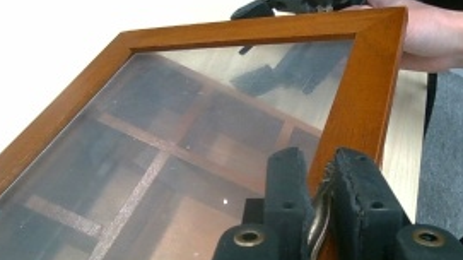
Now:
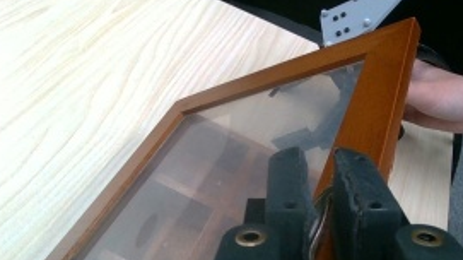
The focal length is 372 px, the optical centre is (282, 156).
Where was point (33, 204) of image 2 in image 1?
out of view
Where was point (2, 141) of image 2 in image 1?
out of view
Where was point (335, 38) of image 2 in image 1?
out of view
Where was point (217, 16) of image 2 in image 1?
out of view
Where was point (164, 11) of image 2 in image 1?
out of view
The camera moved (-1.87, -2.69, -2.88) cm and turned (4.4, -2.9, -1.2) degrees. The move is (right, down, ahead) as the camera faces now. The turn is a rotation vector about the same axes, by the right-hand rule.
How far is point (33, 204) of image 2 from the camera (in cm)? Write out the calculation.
Match in image 1: out of view, so can't triangulate
Depth by eye ≈ 28.2 cm
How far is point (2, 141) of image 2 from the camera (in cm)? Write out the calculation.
Match in image 1: out of view, so can't triangulate
Depth by eye ≈ 30.4 cm
